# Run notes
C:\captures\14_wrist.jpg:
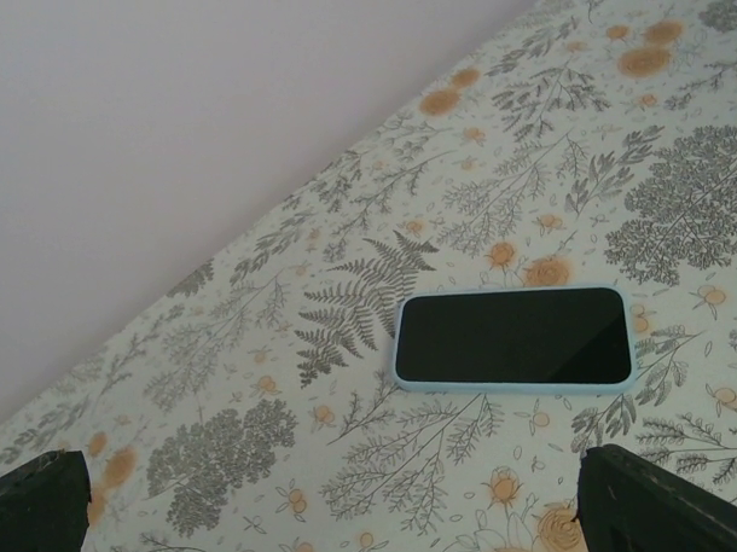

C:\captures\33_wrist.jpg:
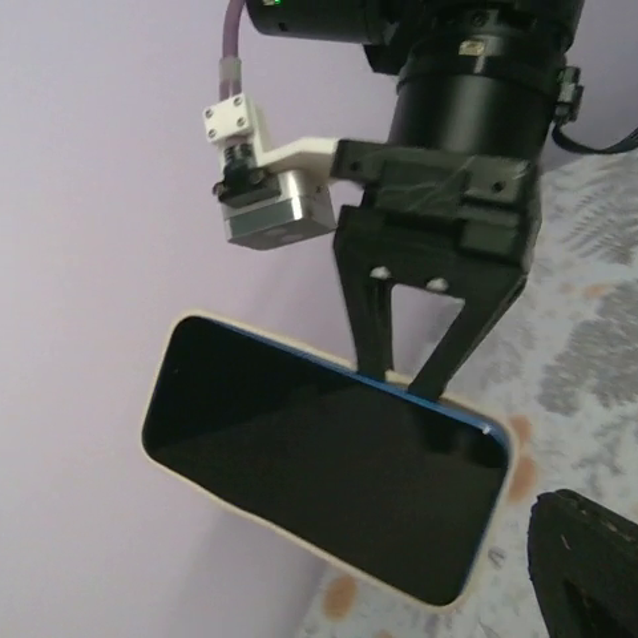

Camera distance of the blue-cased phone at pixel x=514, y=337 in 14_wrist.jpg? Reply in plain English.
Maybe 34.7 centimeters.
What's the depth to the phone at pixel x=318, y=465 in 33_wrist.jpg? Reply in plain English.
Around 22.6 centimeters.
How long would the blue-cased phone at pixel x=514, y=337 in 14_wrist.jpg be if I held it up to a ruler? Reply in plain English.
Around 15.0 centimeters long.
